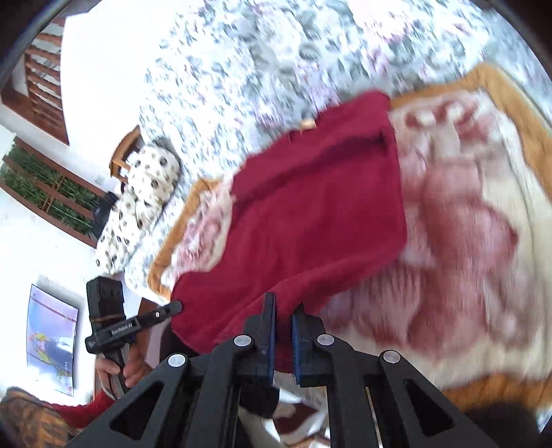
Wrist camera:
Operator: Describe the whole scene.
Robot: A dark red cloth lies over a pink and red blanket with a tan border, on top of a pale leaf-patterned cover. Black gripper jaws are at the bottom, and a hand holds another black gripper touching the cloth at the left. Spotted cushions, wooden furniture and a window with greenery are in the background.
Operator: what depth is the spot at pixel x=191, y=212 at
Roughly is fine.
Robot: It's roughly 72 centimetres from the lens.
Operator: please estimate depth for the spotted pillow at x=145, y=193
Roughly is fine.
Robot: The depth is 70 centimetres.
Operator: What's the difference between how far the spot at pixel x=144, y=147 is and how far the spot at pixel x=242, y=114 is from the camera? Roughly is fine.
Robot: The spot at pixel x=144, y=147 sits 18 centimetres further back.
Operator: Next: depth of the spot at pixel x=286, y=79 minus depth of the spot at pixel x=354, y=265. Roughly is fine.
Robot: I'd say 23 centimetres.
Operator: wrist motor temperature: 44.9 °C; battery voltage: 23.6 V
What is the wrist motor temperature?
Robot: 44.9 °C
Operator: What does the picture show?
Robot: A black gripper holds part of a dark red cloth spread over patterned bedding, while another gripper is held at the left.
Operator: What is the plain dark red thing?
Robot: A piece of cloth
